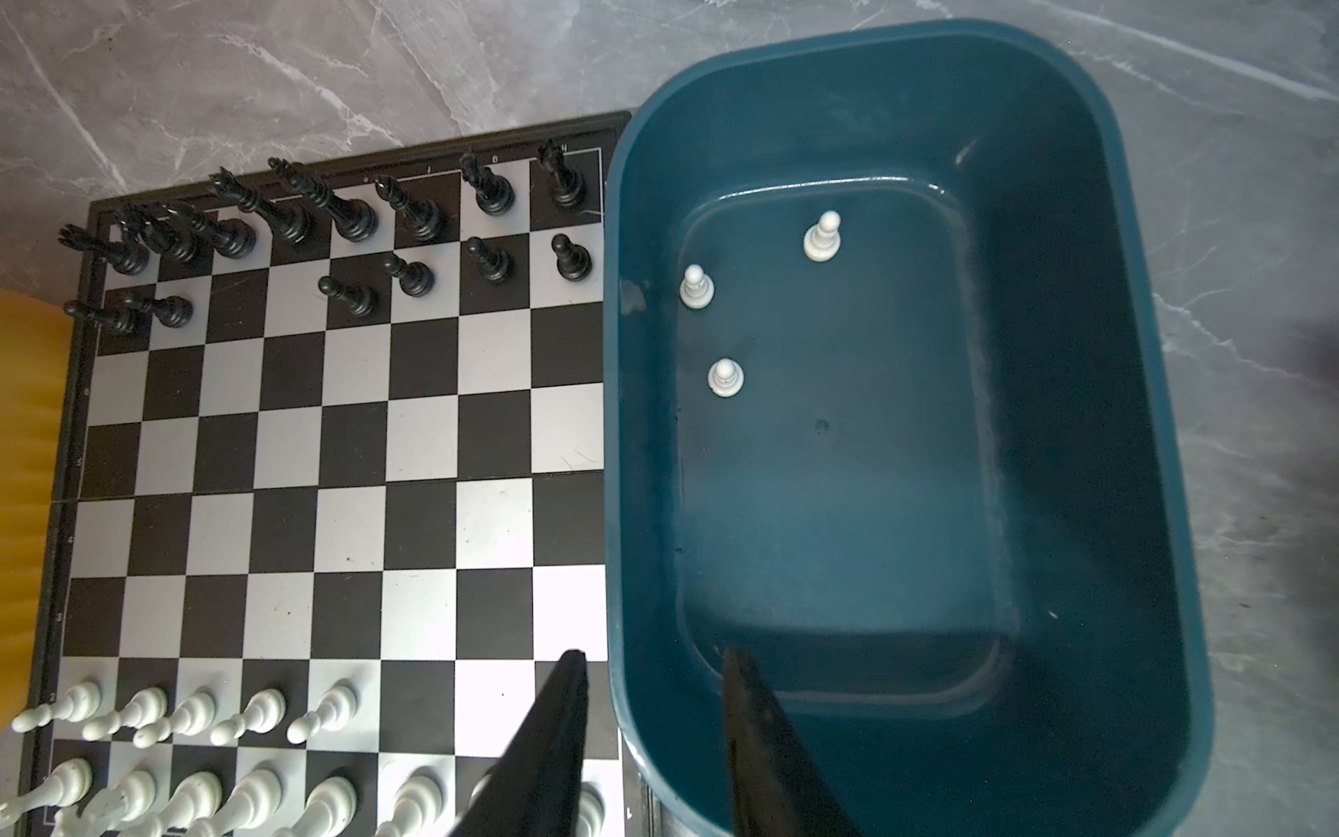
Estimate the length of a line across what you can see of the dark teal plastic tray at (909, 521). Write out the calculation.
True size ~ 16.5 cm
Edge pixels: (606, 442), (1172, 424)
Size in pixels = sqrt((1172 - 606)**2 + (442 - 424)**2) = 566 px
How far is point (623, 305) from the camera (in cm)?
16.8
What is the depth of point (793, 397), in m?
0.212
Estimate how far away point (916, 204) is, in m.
0.213
